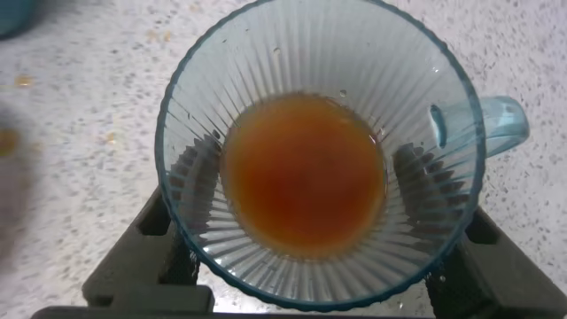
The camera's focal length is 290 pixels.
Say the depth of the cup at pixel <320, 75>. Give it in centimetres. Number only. 11.6
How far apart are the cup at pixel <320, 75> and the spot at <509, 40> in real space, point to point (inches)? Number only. 7.5
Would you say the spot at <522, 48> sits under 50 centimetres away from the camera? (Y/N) Y.
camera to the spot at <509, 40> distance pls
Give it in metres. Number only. 0.213
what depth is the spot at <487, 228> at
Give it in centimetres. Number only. 8.0
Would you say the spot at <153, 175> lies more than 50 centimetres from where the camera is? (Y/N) N.
